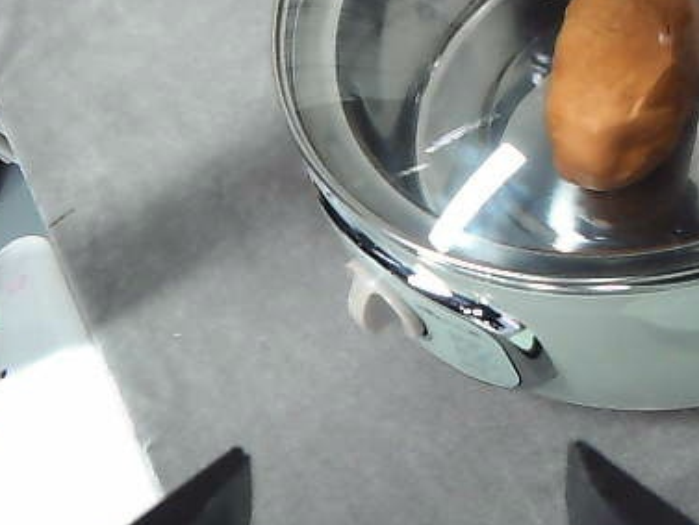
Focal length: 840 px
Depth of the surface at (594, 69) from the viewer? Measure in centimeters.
29.9
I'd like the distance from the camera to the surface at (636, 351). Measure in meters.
0.258
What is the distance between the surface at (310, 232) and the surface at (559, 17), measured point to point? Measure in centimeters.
16.4
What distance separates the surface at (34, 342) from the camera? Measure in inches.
18.9
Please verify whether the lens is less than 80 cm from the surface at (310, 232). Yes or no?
Yes.
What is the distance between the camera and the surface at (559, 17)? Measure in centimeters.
38.4
